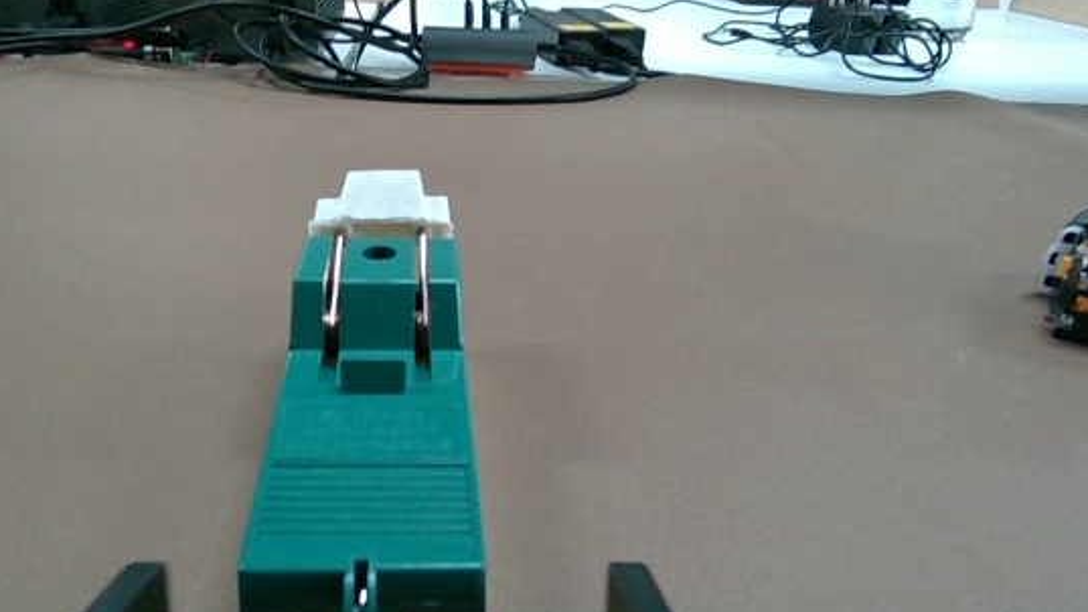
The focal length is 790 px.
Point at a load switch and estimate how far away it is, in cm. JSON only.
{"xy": [369, 477], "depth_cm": 15.4}
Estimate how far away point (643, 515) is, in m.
0.190
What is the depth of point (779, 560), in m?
0.178
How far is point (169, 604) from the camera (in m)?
0.151
